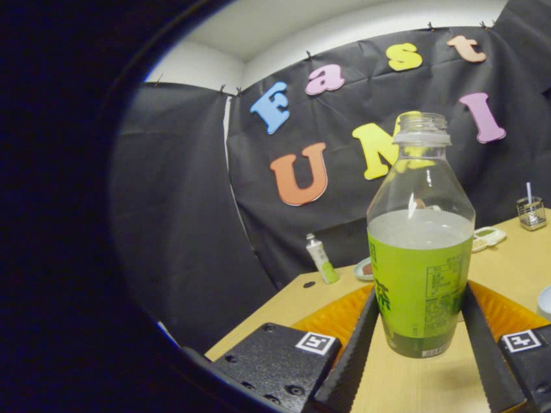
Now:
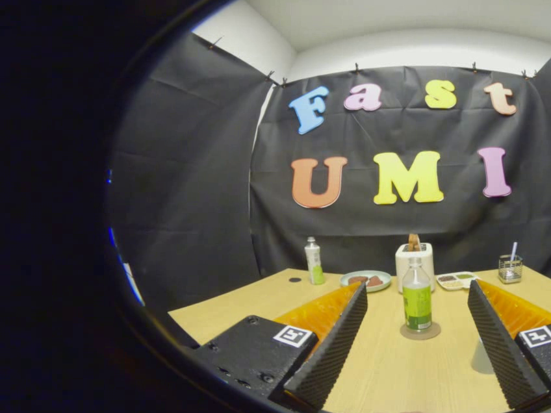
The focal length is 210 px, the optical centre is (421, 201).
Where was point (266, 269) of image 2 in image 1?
[281, 281]
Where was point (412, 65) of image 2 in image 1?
[366, 38]
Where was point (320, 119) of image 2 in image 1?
[285, 114]
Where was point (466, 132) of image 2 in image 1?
[441, 86]
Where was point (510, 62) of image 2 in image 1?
[465, 17]
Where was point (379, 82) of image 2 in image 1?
[336, 62]
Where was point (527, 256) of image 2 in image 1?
[544, 195]
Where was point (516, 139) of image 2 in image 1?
[495, 83]
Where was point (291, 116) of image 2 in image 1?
[256, 120]
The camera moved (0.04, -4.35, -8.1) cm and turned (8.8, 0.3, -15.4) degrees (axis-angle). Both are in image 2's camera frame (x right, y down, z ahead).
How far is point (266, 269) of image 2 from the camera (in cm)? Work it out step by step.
Match in image 1: (281, 281)
Lens distortion: too large to triangulate
Estimated depth ≈ 81.2 cm
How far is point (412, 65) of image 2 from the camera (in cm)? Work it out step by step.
Match in image 1: (366, 38)
Lens distortion: too large to triangulate
Estimated depth ≈ 106.0 cm
